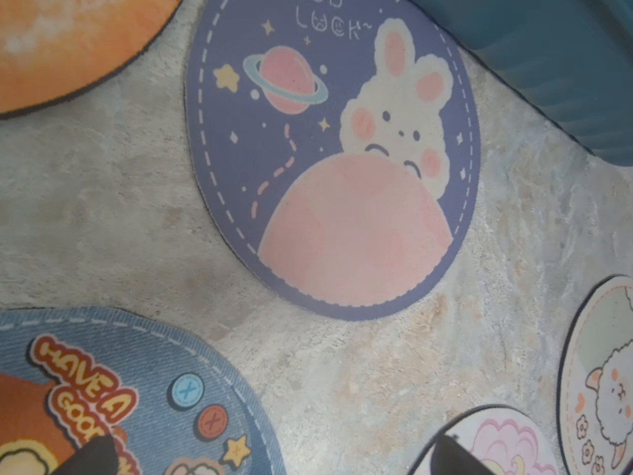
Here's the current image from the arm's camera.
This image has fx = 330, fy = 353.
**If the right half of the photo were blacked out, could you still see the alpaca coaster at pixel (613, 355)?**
no

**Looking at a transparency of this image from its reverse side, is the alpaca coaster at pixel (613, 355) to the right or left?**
left

